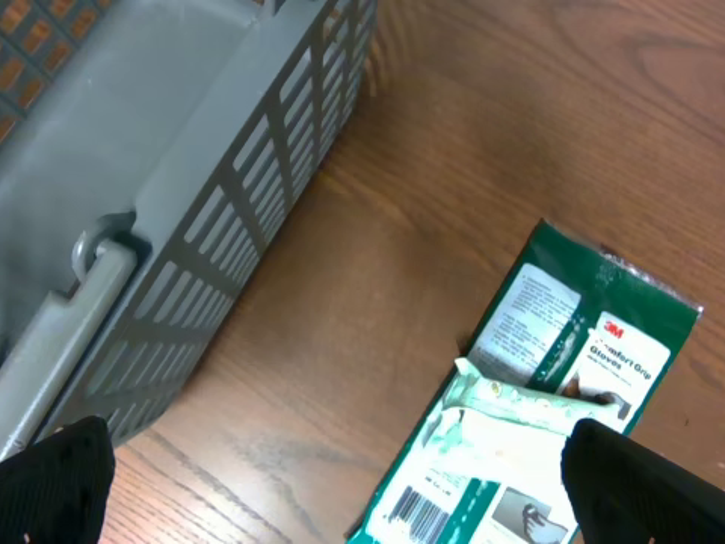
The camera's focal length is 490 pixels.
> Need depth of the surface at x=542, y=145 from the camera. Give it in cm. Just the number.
43.5
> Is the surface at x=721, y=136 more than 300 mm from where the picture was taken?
Yes
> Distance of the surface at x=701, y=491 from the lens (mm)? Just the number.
68
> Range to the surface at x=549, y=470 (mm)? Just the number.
350
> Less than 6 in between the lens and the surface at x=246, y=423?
No
